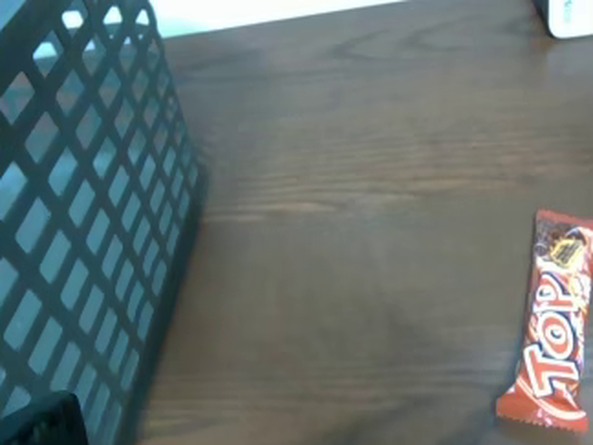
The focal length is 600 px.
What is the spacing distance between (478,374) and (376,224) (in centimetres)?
15.6

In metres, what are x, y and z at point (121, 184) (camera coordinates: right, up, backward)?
(-0.104, 0.023, -0.372)

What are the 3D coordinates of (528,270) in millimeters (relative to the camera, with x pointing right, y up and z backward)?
(174, -36, -431)

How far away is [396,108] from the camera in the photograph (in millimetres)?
588

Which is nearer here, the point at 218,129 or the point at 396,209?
the point at 396,209

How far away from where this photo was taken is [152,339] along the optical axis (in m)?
0.43

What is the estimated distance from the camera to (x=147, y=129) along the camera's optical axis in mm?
408

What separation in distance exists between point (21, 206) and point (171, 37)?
1.820 ft

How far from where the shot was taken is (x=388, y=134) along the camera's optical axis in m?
0.56

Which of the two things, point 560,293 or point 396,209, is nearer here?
point 560,293

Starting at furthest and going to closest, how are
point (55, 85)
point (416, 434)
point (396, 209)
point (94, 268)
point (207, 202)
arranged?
point (207, 202)
point (396, 209)
point (416, 434)
point (94, 268)
point (55, 85)

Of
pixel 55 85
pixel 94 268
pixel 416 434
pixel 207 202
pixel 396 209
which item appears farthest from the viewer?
pixel 207 202

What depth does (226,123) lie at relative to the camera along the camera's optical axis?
2.074 feet

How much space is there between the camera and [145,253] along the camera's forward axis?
408mm

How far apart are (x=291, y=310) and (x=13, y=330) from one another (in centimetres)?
21.8

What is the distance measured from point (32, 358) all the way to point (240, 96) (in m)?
0.43

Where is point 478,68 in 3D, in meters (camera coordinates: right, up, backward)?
(0.191, 0.161, -0.604)

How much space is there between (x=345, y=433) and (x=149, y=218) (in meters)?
0.19

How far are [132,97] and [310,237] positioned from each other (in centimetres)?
18.5

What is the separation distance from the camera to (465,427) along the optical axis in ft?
1.20

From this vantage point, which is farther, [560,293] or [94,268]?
[560,293]

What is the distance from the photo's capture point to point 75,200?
12.64 inches

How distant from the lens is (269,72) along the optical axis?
0.68 m
